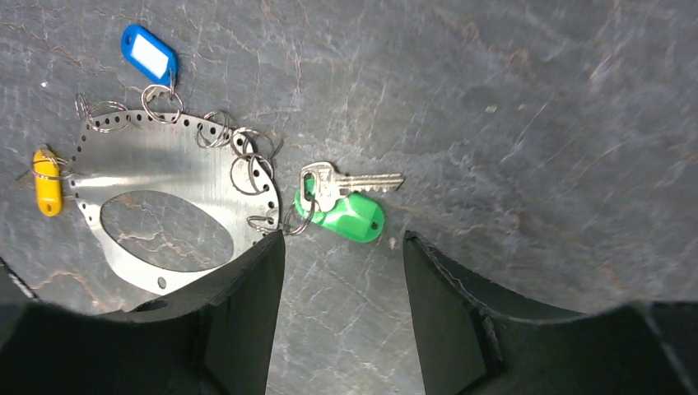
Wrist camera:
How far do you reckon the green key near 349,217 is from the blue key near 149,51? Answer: About 15.4 cm.
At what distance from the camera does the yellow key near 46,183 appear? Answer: I'd say 25.6 cm.
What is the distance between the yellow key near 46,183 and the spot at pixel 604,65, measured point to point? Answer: Around 34.1 cm, point to point.
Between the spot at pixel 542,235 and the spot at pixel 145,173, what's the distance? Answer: 22.6 cm
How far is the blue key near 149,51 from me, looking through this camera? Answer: Roughly 20.6 cm from the viewpoint.
